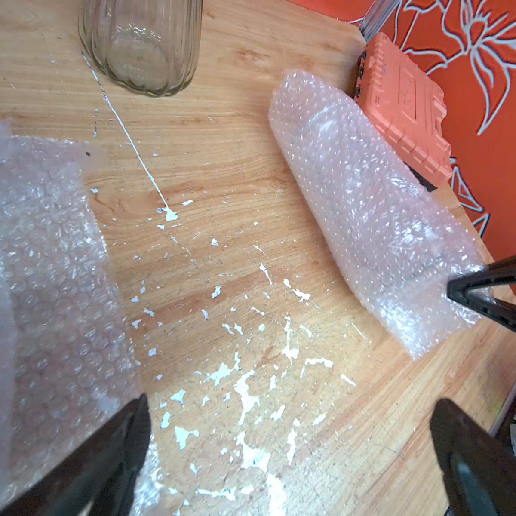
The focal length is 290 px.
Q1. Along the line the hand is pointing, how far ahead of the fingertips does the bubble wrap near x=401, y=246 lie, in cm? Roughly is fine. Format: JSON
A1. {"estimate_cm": 17}

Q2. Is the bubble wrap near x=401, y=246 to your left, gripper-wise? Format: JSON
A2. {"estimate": false}

